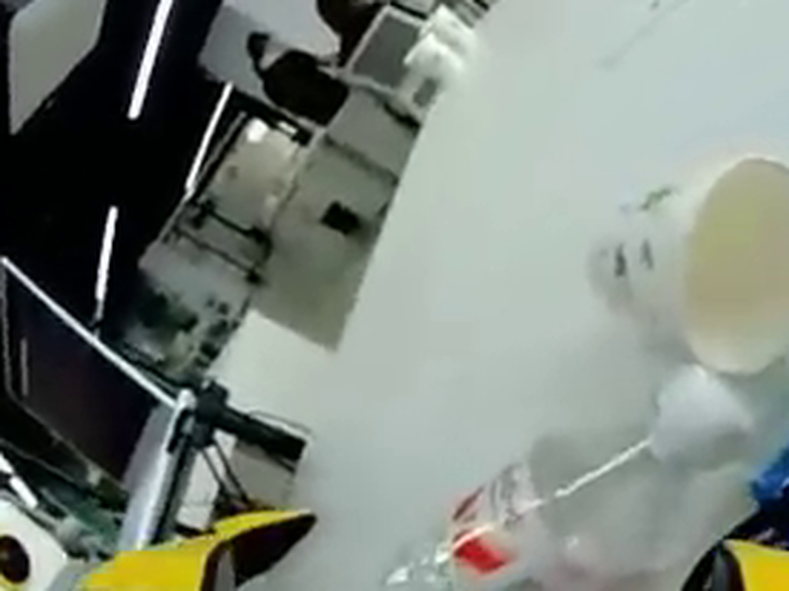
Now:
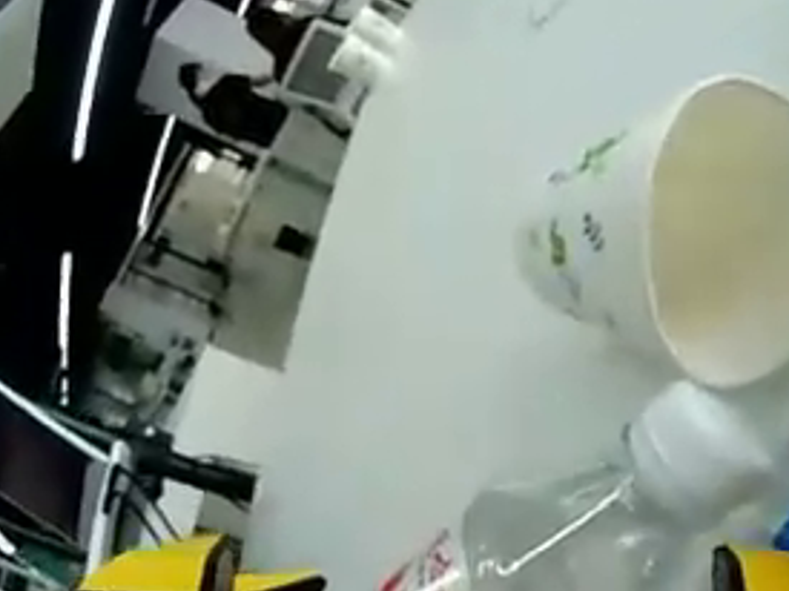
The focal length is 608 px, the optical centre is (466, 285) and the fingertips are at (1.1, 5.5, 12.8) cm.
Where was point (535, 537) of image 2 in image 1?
[575, 474]
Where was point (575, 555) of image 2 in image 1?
[602, 493]
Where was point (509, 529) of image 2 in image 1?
[563, 463]
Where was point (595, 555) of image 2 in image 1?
[617, 494]
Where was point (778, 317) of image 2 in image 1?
[774, 328]
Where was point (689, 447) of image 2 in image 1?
[697, 414]
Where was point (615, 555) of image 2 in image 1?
[632, 495]
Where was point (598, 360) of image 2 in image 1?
[637, 346]
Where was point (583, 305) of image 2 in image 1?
[634, 307]
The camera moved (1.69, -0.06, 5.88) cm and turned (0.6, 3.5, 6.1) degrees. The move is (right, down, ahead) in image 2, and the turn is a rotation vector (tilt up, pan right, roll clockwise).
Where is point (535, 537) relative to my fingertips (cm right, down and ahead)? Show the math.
Match in image 1: (575, 474)
Lens distortion: too large to triangulate
Depth by eye ~ 13.5 cm
Right of the camera ~ 1.6 cm
Down from the camera ~ 6.0 cm
Offset = (right, down, depth) - fingertips = (1.6, 6.0, 13.5) - (1.1, 5.5, 12.8) = (0.5, 0.5, 0.7) cm
Would closing now pinch that exact spot? maybe
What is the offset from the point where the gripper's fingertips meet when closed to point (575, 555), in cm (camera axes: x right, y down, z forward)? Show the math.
Match in image 1: (602, 493)
Lens distortion: too large to triangulate
Depth by eye ~ 13.3 cm
Right of the camera ~ 2.6 cm
Down from the camera ~ 6.4 cm
Offset = (right, down, depth) - fingertips = (2.6, 6.4, 13.3) - (1.1, 5.5, 12.8) = (1.5, 0.9, 0.5) cm
Would closing now pinch that exact spot? maybe
